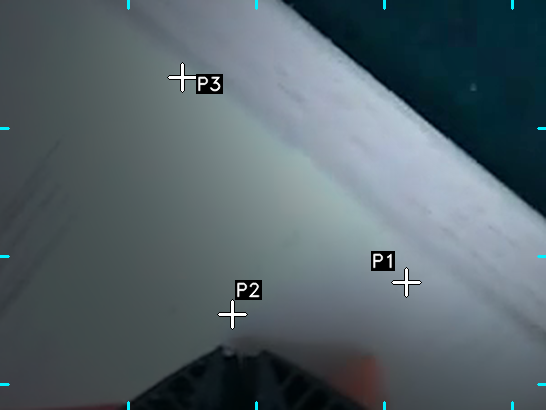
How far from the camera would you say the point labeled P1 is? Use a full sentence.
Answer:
Measured from the camera, the point labeled P1 is 12.7 cm away.
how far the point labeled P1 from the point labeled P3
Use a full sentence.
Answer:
The distance of the point labeled P1 from the point labeled P3 is about 4.6 cm.
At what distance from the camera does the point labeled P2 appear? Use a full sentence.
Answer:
In camera coordinates, the point labeled P2 has a depth of 13.0 cm.
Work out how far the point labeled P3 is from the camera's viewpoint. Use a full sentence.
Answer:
From the viewpoint of this photo, the point labeled P3 is 11.7 cm away.
